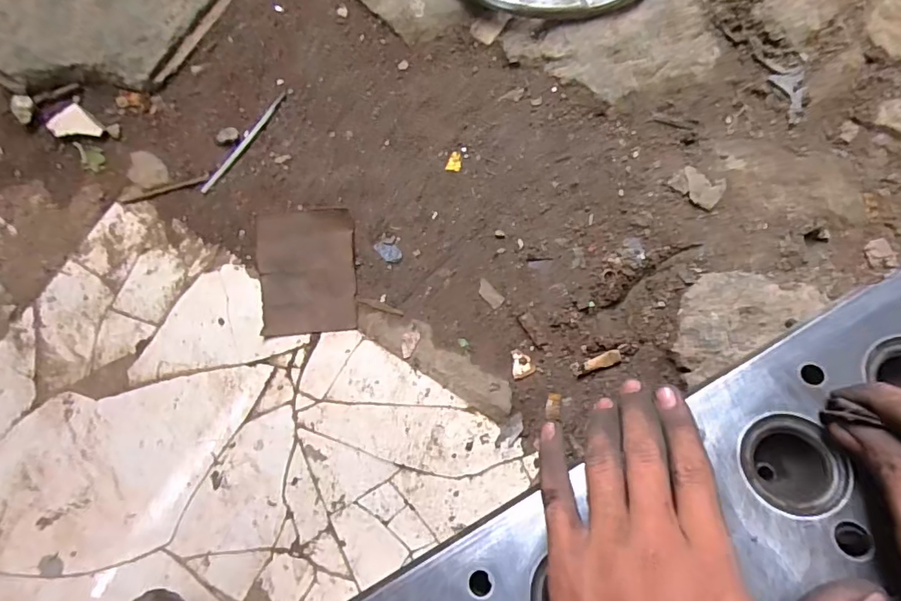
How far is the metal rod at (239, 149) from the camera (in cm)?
43.5
